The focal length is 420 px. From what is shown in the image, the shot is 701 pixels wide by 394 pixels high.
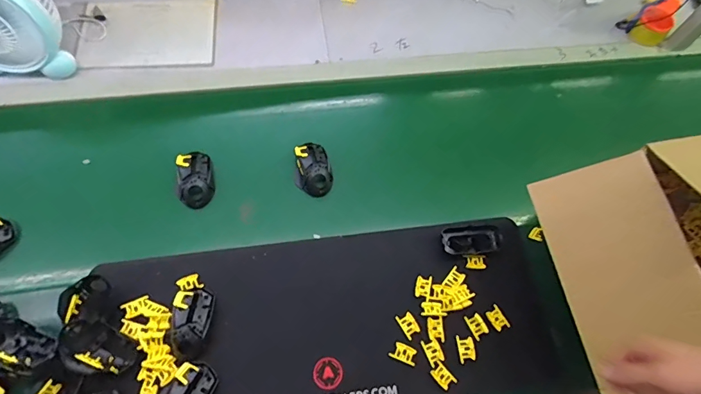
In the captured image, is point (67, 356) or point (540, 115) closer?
point (67, 356)

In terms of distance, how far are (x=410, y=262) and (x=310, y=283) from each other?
0.19 metres

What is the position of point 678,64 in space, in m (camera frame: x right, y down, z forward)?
(0.933, -0.377, 1.195)

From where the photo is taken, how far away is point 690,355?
0.45m

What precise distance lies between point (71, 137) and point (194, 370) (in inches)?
25.34

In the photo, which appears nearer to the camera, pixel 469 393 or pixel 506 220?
pixel 469 393

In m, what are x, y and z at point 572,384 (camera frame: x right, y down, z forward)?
(0.377, 0.319, 0.713)

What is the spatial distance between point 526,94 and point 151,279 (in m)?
0.97

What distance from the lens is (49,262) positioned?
3.307 feet

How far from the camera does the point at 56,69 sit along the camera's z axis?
35.94 inches

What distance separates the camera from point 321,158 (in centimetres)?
86.3

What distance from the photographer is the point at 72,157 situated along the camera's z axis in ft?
3.24

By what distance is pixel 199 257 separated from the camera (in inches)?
30.86

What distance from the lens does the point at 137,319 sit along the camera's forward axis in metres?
0.71

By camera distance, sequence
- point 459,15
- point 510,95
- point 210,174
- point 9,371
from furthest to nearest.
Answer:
point 459,15
point 510,95
point 210,174
point 9,371

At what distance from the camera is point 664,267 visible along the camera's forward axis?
0.66m

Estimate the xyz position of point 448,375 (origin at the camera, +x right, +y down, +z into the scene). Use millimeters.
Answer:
(169, 307, 723)

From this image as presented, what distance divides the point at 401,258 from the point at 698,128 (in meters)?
1.19

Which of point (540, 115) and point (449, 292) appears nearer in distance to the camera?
point (449, 292)

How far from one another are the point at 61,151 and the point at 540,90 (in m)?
1.18

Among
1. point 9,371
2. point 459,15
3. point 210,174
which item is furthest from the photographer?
point 459,15

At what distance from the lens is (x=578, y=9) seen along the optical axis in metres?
1.19

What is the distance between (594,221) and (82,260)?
1142 mm
